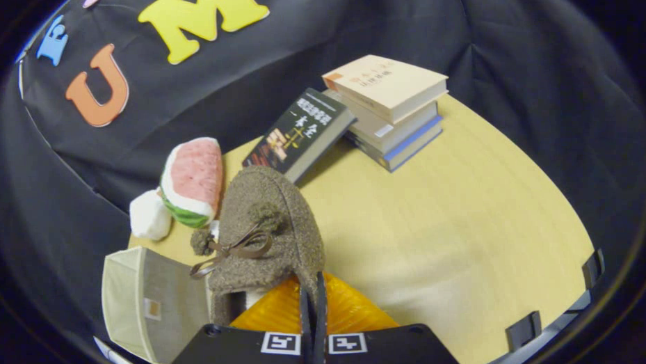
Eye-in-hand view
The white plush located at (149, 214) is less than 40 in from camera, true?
yes
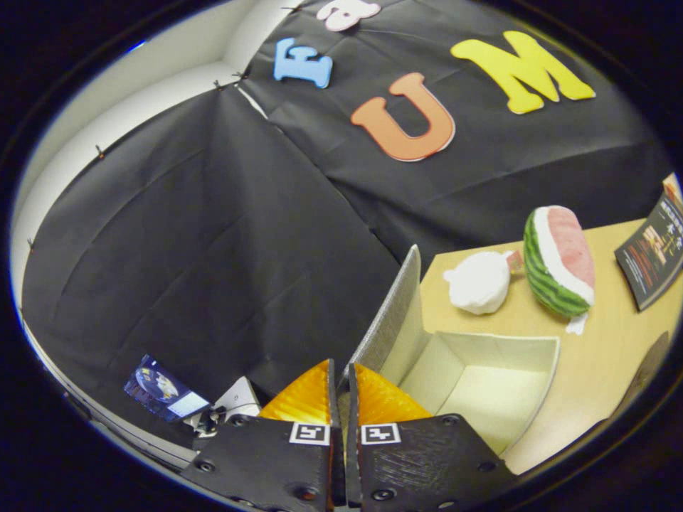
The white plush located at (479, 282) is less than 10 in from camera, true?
no
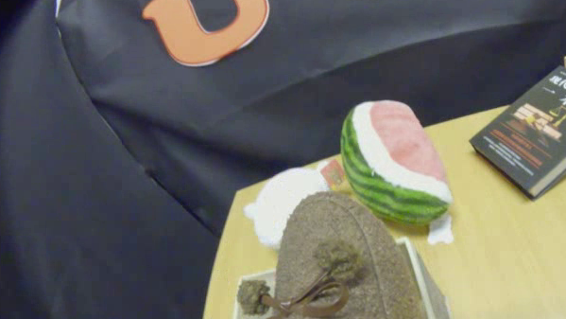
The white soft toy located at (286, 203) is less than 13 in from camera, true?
no
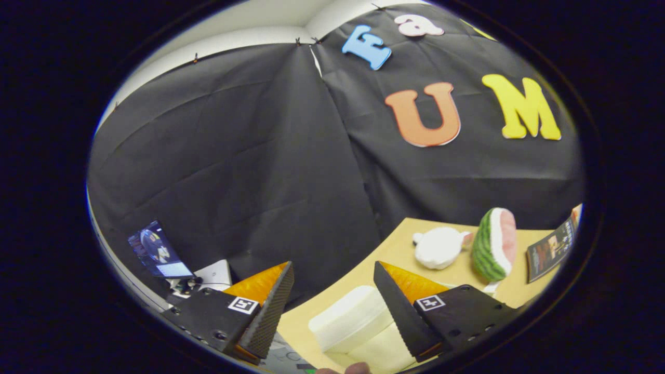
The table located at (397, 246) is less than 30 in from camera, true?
yes
